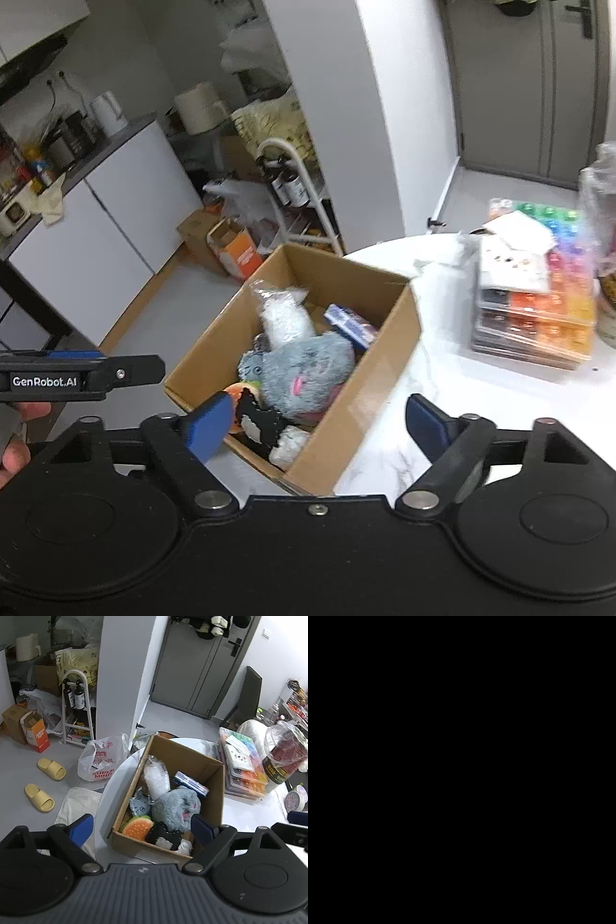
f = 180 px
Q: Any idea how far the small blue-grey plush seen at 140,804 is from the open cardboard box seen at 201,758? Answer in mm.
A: 150 millimetres.
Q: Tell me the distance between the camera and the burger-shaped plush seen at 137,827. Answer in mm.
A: 272 millimetres.
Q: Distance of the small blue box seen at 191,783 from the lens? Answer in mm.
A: 342 millimetres.
